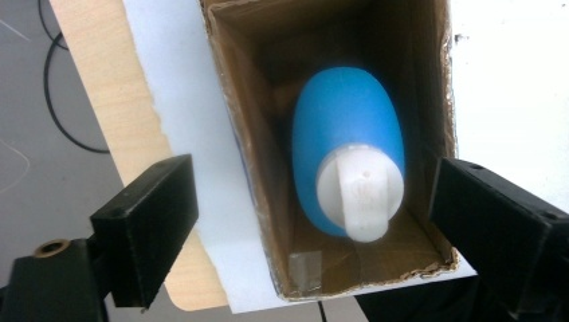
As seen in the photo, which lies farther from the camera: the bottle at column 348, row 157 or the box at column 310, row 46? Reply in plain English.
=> The box is further.
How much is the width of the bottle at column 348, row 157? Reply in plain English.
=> About 5.0 centimetres across.
